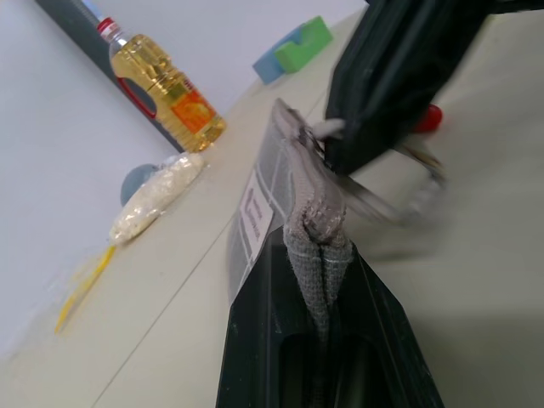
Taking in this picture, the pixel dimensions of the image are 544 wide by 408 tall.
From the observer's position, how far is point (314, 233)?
2.65 inches

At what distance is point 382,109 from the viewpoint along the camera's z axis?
3.42 inches

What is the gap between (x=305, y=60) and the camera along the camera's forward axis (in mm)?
605

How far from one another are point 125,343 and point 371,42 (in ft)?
0.96

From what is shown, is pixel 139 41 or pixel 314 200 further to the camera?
pixel 139 41

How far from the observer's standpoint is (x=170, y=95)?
587mm

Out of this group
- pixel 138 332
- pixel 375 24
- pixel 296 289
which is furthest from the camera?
pixel 138 332

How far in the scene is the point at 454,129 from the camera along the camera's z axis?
0.648 feet

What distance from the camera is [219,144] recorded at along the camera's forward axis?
0.58 metres

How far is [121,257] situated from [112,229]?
1.88 inches

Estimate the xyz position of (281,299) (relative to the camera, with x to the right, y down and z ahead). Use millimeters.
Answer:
(2, 17, 61)

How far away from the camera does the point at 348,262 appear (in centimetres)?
6.7

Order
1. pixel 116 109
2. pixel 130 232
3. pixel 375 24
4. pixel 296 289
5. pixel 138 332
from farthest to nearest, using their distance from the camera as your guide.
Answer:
pixel 116 109 > pixel 130 232 > pixel 138 332 > pixel 375 24 > pixel 296 289

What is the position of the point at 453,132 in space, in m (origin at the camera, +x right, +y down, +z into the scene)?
(0.107, -0.043, 0.196)

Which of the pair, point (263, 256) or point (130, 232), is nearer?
point (263, 256)

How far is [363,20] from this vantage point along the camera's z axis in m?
0.09

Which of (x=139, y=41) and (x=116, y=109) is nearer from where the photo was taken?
(x=139, y=41)

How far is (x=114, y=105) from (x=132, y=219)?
1.616 feet

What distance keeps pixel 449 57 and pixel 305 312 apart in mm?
72

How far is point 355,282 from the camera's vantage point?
65 millimetres

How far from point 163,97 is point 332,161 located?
560 millimetres

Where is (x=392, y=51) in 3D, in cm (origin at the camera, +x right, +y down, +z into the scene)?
(3.0, -3.9, 8.3)

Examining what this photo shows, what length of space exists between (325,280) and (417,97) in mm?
56
